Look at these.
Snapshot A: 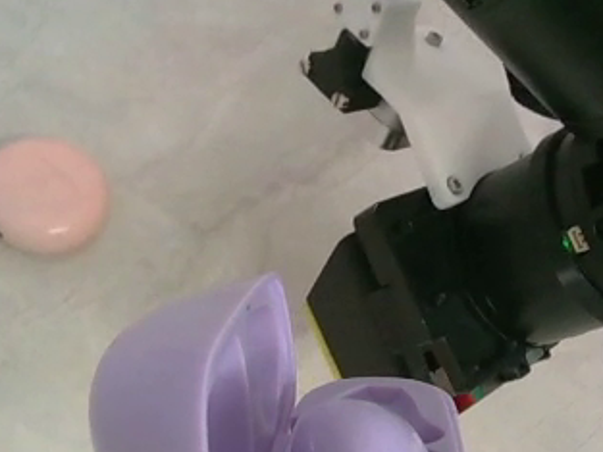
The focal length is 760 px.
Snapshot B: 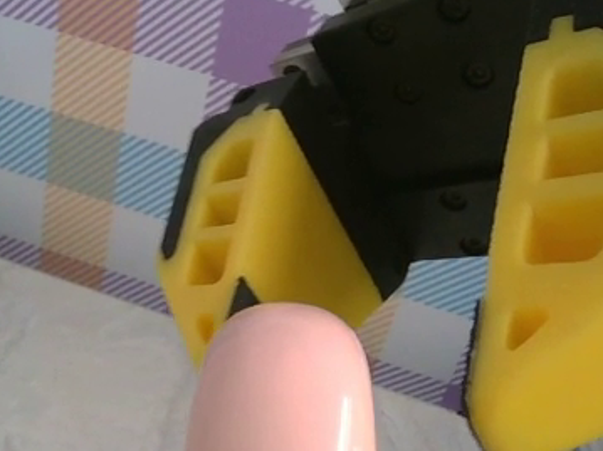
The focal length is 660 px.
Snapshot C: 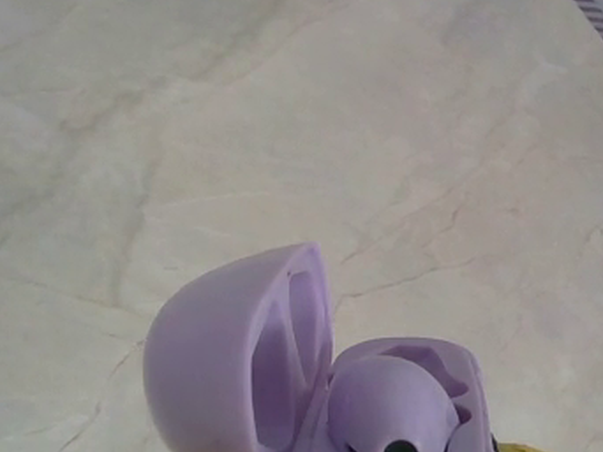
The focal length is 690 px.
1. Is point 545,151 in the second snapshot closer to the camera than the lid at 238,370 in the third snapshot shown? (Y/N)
N
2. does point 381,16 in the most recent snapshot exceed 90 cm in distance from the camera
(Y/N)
N
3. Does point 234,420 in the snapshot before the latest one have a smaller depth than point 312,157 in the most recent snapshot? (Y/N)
Y
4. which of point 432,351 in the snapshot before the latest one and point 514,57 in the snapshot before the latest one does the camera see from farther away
point 432,351 in the snapshot before the latest one
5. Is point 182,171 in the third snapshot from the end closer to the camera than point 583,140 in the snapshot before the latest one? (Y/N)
N
